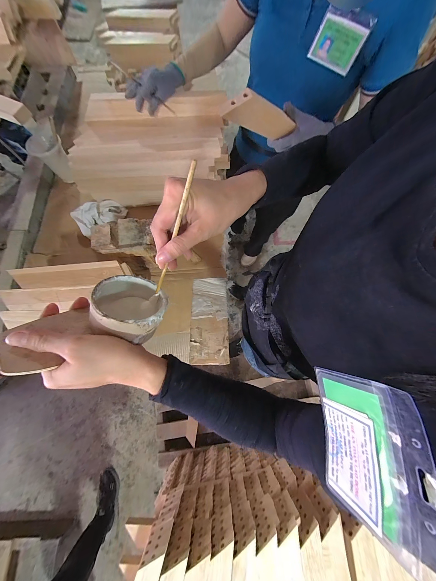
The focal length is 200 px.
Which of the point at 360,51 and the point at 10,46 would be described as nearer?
the point at 360,51

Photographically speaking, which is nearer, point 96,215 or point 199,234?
point 199,234

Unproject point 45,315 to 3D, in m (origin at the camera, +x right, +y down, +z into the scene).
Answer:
(-0.197, 0.028, 0.228)

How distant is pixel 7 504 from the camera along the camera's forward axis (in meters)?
1.004

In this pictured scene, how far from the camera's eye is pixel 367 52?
43.9 centimetres

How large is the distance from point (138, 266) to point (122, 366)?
0.550 metres

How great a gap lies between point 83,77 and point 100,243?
1019 mm

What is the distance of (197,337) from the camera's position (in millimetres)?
656

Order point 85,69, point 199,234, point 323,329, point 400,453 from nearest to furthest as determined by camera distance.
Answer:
point 400,453, point 323,329, point 199,234, point 85,69

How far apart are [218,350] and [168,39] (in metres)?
1.302

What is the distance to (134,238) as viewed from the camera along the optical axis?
0.598 metres

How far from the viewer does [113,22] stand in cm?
81.9

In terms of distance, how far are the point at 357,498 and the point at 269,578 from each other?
59.0cm

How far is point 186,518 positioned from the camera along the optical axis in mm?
592

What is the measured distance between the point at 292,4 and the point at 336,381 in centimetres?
76.7

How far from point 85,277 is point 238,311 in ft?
3.284

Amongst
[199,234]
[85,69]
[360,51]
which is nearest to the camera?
[199,234]

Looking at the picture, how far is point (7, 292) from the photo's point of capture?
0.481m

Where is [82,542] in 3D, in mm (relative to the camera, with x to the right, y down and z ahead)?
(-558, 1040, 823)

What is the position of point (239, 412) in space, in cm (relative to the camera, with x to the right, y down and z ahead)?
(2.8, 15.6, 25.4)

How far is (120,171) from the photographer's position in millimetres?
635

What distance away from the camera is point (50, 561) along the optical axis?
0.862 meters
